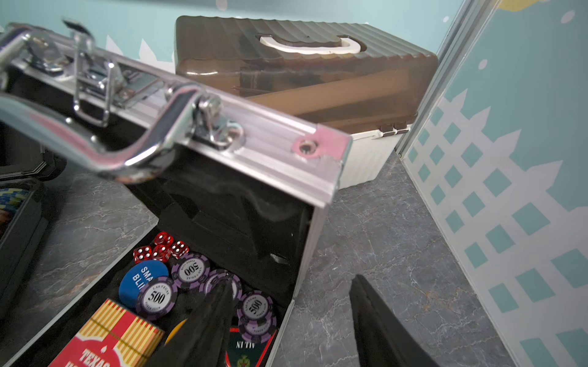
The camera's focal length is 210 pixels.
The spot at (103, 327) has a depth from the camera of 191 mm.
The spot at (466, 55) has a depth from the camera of 373 mm.
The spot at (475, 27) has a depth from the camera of 352 mm.
